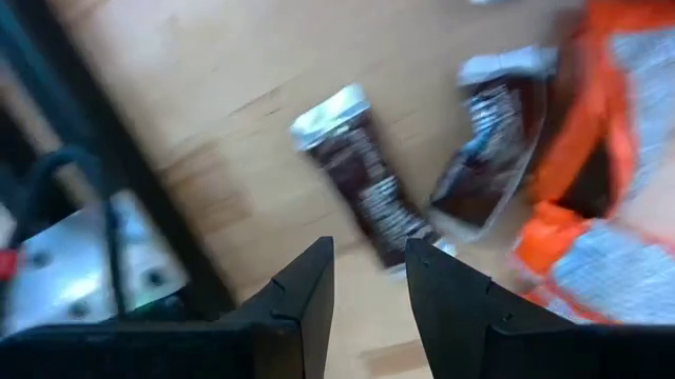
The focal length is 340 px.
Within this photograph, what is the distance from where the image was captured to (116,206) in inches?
5.50

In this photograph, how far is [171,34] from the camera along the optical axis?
0.138m

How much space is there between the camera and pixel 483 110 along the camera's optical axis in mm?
113

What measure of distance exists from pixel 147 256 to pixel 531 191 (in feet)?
0.504

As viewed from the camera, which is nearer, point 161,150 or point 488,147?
point 488,147

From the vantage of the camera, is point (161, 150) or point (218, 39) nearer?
point (218, 39)

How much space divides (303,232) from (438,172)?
0.065 meters

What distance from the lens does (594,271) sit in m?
0.112

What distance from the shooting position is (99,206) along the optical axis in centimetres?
14.1

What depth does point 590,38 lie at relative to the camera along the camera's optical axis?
99 mm

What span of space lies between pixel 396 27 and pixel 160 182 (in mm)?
123

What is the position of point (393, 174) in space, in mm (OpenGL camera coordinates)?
(21, 7, -133)

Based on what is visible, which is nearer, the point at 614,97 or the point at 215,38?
the point at 614,97

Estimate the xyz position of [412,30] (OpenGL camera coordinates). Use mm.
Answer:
(26, 58, -121)

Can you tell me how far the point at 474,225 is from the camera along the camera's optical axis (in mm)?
126

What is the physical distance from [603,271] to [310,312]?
105mm

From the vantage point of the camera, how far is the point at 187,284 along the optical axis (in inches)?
5.95

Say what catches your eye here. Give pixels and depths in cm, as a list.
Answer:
- dark brown bar (364, 195): 13.4 cm
